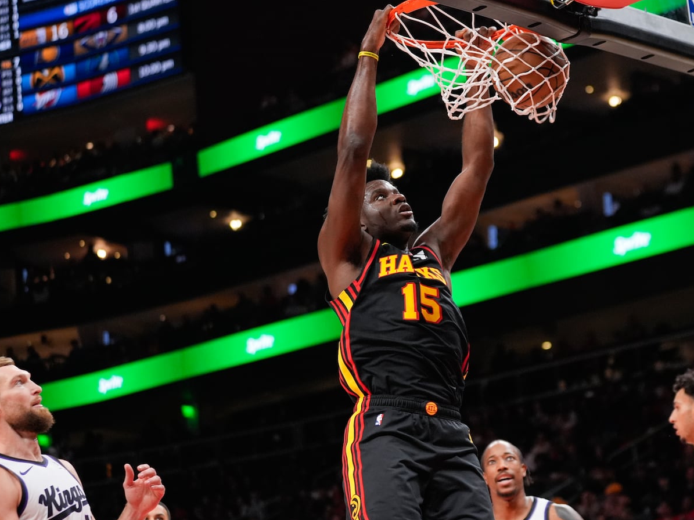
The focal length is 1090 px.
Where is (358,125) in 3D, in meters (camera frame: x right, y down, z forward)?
(0.04, -0.51, 4.15)

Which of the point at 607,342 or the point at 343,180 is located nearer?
the point at 343,180

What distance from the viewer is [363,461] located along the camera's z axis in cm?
388

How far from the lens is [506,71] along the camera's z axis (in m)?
4.71

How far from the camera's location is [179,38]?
2337 centimetres

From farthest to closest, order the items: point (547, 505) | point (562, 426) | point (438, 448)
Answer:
point (562, 426) > point (547, 505) > point (438, 448)

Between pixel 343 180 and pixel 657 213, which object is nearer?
pixel 343 180

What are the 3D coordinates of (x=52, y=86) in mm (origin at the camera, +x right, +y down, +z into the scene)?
(-6426, -3783, 23948)

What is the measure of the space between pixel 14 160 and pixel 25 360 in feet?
19.8

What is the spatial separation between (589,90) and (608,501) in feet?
37.1

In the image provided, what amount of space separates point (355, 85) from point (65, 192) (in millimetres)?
23608

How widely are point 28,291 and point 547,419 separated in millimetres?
15162

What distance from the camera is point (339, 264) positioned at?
4.21m

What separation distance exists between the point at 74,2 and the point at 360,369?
2168 centimetres

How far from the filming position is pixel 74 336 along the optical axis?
30.5m

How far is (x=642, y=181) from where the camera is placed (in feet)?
80.4

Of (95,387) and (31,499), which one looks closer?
(31,499)

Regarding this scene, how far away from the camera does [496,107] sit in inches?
817

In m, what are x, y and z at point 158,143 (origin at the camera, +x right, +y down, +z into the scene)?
(-4.62, -2.87, 26.80)

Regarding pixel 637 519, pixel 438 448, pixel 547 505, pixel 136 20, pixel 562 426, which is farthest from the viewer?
pixel 136 20

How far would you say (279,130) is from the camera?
24.4m

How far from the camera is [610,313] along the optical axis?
24628mm

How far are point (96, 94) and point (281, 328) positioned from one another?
6.61 meters
